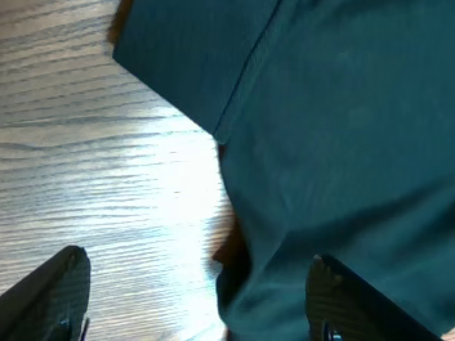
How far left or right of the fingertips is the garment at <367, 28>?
Right 82 millimeters.
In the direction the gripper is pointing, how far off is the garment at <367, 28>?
133 millimeters.
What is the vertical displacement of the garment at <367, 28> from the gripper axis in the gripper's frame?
Up 23 millimeters.
